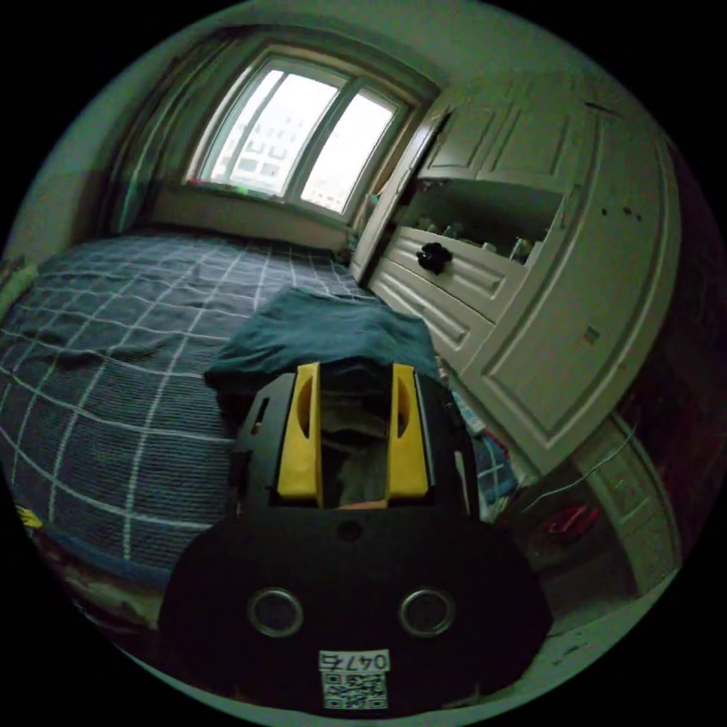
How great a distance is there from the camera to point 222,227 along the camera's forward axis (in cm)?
142.6

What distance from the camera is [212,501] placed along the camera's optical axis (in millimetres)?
254

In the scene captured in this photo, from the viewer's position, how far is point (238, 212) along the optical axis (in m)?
1.393

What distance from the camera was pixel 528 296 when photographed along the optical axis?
1.829 ft

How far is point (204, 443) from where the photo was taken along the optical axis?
31.8 centimetres

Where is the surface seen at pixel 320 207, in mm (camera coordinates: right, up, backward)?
(-422, 1506, -1624)

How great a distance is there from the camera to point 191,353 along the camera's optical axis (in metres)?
0.456

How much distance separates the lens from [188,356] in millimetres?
447

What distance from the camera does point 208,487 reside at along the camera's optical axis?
0.880 ft

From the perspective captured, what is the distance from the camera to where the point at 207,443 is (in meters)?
0.320

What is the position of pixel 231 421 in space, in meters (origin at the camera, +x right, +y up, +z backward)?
(-0.263, -0.101, -0.362)

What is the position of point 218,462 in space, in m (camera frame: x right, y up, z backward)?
(-0.260, -0.163, -0.303)
